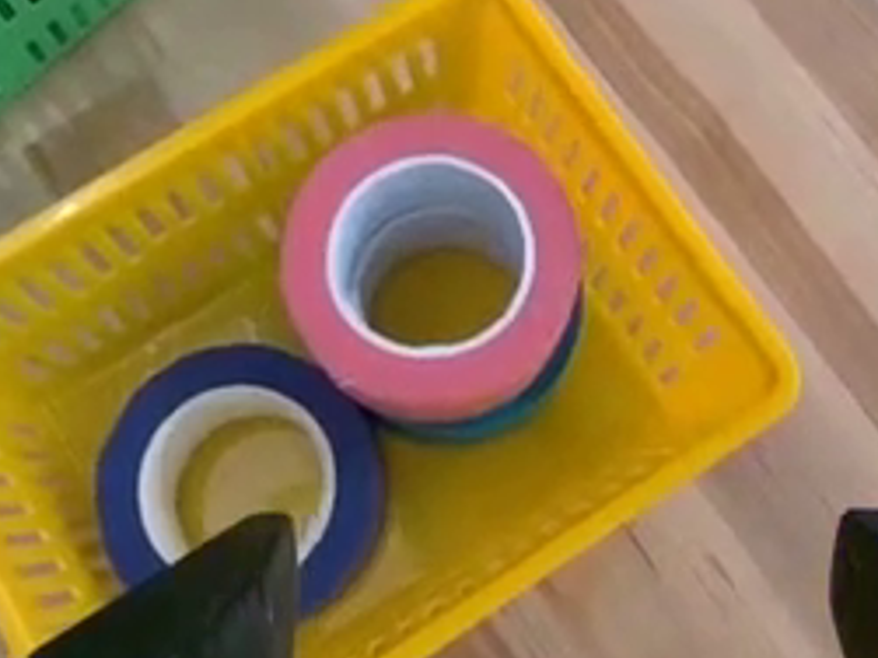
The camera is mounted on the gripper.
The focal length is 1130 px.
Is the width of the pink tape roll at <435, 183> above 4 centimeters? Yes
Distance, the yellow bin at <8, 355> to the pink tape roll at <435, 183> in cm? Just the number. 10.1
